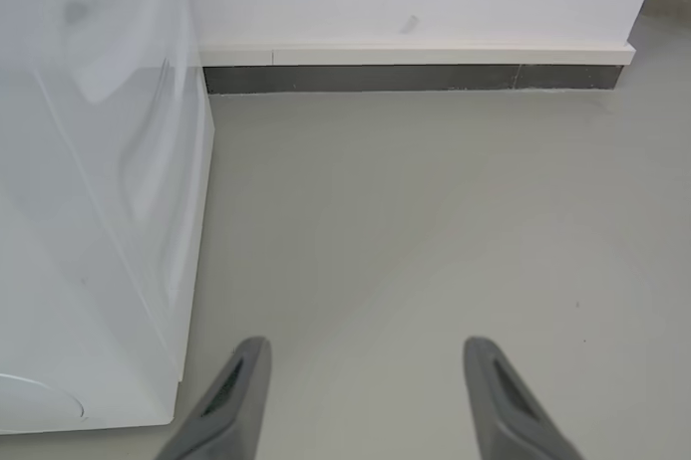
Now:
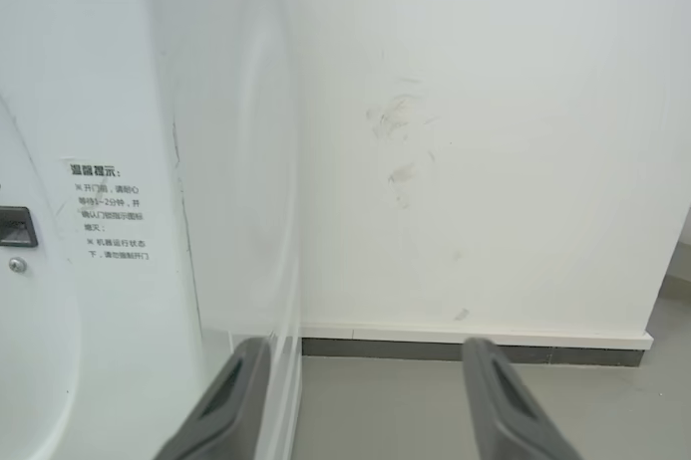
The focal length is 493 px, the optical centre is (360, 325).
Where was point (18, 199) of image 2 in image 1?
out of view
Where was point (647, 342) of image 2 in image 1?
[628, 54]
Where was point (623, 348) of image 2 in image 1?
[600, 64]
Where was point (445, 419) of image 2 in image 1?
[388, 156]
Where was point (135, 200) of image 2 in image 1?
out of view
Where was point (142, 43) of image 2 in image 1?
out of view
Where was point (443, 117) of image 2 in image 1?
out of view
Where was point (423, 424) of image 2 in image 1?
[362, 163]
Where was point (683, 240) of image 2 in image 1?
out of view
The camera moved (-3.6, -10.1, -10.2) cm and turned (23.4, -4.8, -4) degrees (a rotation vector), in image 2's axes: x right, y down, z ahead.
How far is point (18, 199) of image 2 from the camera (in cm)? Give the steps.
Same point in image 1: out of view, so can't triangulate
Depth ~ 25.3 cm
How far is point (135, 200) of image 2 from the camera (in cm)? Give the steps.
Same point in image 1: out of view, so can't triangulate
Depth ~ 23.4 cm
